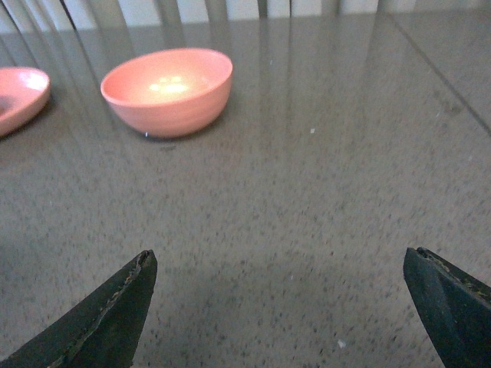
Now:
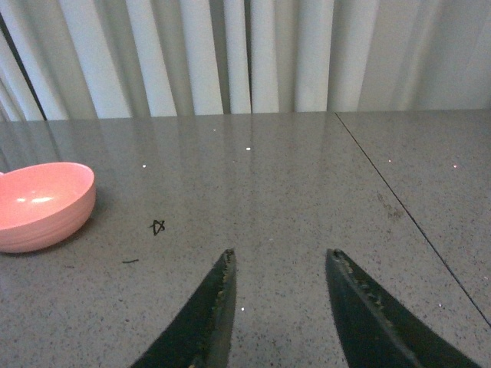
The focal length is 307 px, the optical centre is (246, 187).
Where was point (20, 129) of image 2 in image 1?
[51, 38]
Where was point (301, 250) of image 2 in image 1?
[344, 140]
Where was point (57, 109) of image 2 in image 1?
[85, 17]
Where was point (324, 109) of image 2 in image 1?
[374, 10]
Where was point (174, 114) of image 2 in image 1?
[206, 20]
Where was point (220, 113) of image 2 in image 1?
[256, 17]
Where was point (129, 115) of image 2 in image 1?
[158, 21]
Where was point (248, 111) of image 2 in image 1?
[286, 15]
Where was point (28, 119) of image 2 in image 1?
[58, 28]
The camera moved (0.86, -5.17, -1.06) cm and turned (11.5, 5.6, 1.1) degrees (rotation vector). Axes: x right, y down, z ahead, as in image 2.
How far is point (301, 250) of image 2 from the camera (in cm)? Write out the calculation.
Match in image 1: (344, 140)
Lens distortion: small
Corrected for the turn = (344, 140) rotated by (-11.5, -5.6, -1.1) degrees = (311, 201)
Parallax in y = 201 − 250 = -49 px
Pixels from centre = 201 − 187 = 14 px
Depth = (focal length × move down − pixels from centre × move ahead) ÷ parallax = (307 × (-5.17) − 14 × (-1.06)) ÷ (-49) = (-1587.19 − (-14.84)) ÷ (-49) = -1572.35 ÷ (-49) = 32.1 cm
